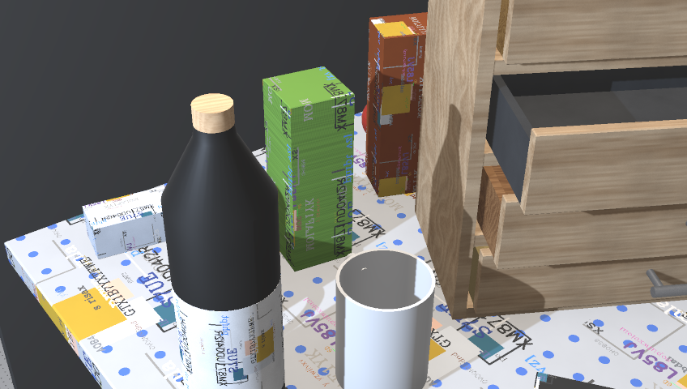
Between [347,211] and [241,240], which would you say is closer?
[241,240]

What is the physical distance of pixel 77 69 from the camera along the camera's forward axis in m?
1.074

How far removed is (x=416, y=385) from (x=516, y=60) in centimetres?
30.4

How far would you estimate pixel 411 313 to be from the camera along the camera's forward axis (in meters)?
0.758

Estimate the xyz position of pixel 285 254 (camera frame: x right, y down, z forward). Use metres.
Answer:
(-0.064, 0.065, 0.984)

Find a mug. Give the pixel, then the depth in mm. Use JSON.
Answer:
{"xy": [381, 333], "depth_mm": 764}

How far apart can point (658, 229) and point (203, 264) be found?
0.414 meters

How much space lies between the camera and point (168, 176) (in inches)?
48.50

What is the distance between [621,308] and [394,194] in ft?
1.001

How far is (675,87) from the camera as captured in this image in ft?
2.975

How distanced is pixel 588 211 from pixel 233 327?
32.5 cm

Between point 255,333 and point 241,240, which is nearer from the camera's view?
point 241,240

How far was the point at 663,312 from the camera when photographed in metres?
0.922

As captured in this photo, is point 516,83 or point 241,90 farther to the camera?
point 241,90

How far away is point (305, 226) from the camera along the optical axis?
944 mm

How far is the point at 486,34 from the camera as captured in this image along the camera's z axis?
2.416 ft

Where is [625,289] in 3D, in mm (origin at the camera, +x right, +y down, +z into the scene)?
(284, 96, 902)

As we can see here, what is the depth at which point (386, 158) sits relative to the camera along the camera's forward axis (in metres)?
1.063
